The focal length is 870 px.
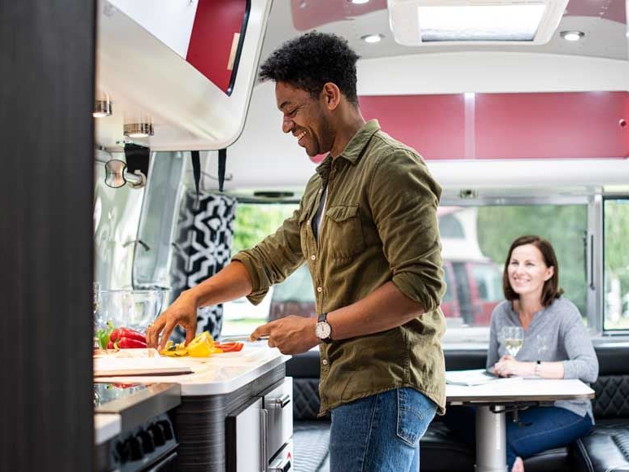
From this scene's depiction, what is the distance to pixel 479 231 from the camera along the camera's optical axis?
6099 mm

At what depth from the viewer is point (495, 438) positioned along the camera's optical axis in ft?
13.2

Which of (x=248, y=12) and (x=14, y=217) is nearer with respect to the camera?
(x=14, y=217)

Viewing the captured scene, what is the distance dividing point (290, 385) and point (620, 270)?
3432 mm

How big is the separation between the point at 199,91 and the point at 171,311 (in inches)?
33.2

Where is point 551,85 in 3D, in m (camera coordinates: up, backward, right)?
(0.96, -5.53, 1.51)

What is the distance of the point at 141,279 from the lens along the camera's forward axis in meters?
4.97

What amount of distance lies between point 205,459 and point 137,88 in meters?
1.14

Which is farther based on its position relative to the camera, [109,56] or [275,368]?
[275,368]

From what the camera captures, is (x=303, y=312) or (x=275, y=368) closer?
(x=275, y=368)

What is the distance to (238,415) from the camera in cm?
231

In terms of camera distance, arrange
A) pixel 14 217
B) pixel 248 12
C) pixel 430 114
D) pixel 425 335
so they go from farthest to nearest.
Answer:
pixel 430 114
pixel 248 12
pixel 425 335
pixel 14 217

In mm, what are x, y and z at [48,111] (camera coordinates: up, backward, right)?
(151, -1050, -321)

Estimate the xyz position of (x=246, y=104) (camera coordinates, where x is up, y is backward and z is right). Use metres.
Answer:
(0.57, -3.77, -0.30)

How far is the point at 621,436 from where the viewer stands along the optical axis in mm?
4606

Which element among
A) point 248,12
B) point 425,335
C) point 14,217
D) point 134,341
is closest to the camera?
point 14,217

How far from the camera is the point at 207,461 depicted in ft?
7.06

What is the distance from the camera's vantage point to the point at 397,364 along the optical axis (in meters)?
2.21

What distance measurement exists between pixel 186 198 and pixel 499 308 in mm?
2084

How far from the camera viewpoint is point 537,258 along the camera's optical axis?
15.0ft

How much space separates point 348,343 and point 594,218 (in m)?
4.16

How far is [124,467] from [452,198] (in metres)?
4.51

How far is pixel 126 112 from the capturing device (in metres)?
3.03
